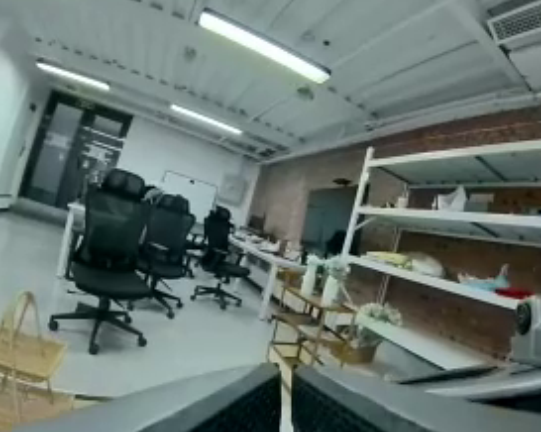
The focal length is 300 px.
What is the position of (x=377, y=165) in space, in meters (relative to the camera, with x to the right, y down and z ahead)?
(0.896, -0.428, 2.407)

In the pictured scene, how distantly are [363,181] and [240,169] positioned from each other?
148.78 inches

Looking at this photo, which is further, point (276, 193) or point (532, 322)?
point (276, 193)

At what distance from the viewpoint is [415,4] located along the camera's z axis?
1791mm

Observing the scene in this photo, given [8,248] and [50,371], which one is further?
[8,248]

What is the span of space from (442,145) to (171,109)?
438.6 cm

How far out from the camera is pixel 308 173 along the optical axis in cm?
474.2

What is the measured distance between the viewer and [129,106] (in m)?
5.246

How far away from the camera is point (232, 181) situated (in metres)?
5.886

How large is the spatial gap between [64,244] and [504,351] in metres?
3.872

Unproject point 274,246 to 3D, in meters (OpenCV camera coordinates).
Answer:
(0.056, 0.449, 4.334)

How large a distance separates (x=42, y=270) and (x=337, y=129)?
4.209 meters

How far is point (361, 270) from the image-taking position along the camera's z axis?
297.4cm

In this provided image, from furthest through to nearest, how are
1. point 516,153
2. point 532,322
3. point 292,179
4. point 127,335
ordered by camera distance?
point 292,179 → point 127,335 → point 516,153 → point 532,322

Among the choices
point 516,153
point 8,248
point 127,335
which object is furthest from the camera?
point 8,248

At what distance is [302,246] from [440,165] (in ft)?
6.400

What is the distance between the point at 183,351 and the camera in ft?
6.825

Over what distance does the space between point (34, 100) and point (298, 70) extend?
525.1 cm

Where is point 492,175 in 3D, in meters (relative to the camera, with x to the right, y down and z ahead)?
(1.598, -0.299, 1.846)

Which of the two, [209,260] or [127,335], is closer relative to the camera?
[127,335]

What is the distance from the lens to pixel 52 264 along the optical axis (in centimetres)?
295.0

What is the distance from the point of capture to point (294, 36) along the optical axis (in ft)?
8.524

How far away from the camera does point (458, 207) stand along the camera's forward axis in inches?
74.43
